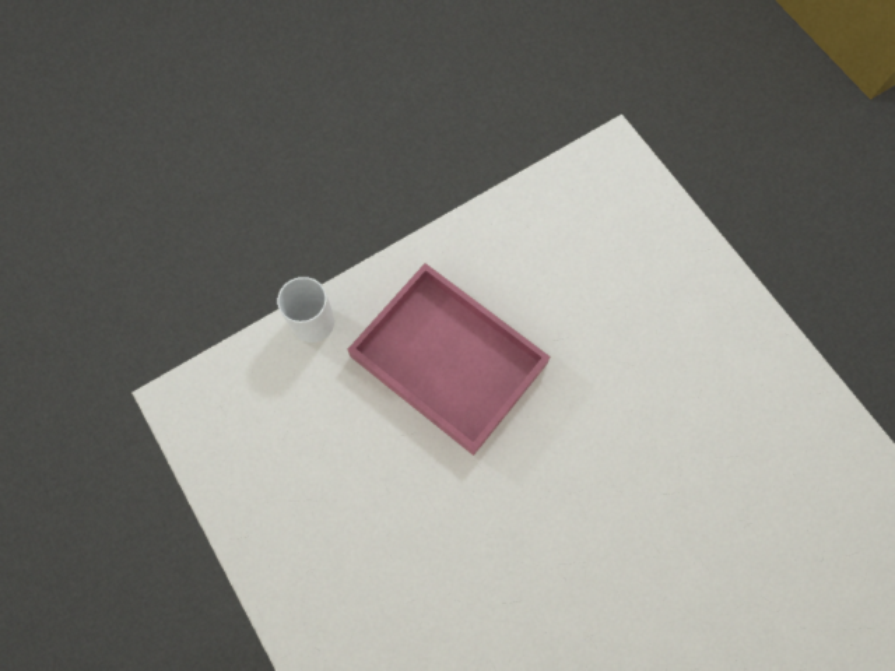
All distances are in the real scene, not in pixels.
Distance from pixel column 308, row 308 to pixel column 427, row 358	17 cm
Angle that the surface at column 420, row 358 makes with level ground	0 deg
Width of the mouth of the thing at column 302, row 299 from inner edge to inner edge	5 cm
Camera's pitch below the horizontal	71 deg
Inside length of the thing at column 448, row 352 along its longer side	18 cm
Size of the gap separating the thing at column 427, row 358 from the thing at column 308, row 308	4 cm
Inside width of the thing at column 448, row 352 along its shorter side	13 cm
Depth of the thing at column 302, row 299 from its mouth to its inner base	8 cm
